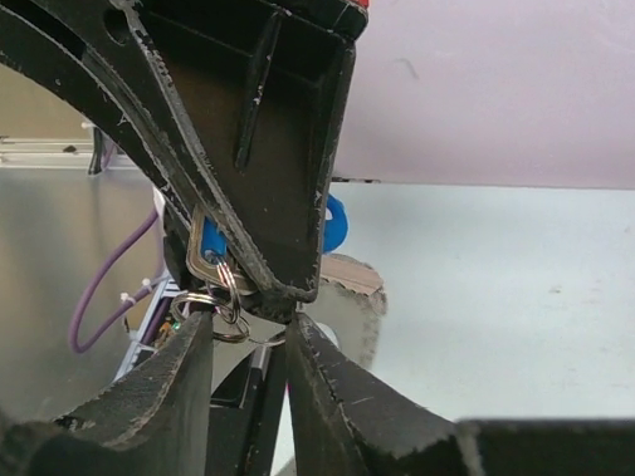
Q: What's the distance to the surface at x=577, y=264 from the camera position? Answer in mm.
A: 569
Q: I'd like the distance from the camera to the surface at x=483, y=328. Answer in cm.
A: 51
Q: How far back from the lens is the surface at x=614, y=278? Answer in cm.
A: 55
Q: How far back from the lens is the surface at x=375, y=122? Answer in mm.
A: 715
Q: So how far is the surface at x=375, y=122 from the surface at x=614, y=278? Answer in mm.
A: 325
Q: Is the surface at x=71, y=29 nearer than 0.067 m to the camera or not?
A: no
